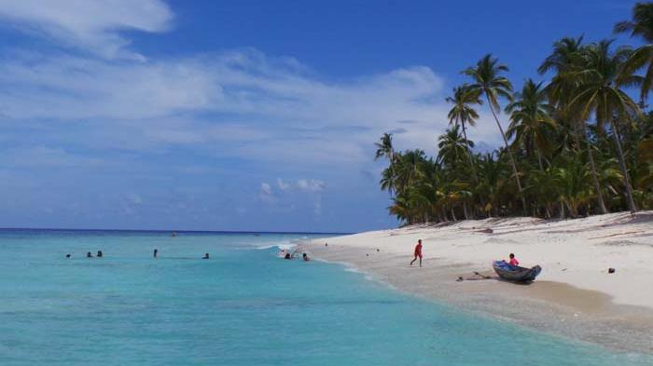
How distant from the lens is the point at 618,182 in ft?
161

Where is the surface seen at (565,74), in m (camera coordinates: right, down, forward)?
(17.14, -7.75, 41.28)

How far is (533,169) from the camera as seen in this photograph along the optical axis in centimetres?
5703

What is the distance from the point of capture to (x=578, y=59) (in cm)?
4288

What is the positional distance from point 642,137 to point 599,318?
43589mm

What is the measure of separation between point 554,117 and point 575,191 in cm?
1596

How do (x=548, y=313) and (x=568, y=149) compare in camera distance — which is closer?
(x=548, y=313)

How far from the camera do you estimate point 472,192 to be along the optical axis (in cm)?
6519

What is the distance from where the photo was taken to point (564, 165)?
54406 mm

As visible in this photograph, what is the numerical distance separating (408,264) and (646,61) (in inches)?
719

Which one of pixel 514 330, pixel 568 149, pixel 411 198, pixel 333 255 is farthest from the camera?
pixel 411 198

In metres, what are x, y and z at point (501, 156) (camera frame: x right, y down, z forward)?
(20.62, -3.08, 67.94)

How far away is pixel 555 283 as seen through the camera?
19656mm

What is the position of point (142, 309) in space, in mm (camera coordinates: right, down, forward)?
(-6086, 4191, 19031)

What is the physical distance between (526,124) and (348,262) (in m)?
25.3

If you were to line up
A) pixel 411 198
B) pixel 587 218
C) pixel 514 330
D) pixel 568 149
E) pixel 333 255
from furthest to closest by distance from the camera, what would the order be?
pixel 411 198 → pixel 568 149 → pixel 333 255 → pixel 587 218 → pixel 514 330

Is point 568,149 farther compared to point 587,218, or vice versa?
point 568,149

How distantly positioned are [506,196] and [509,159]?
13.6ft

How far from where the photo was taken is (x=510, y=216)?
63.2 meters

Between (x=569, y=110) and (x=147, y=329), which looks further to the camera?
(x=569, y=110)

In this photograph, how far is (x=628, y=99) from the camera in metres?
38.4

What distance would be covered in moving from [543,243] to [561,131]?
35358 mm

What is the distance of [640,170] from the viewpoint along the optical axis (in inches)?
1791
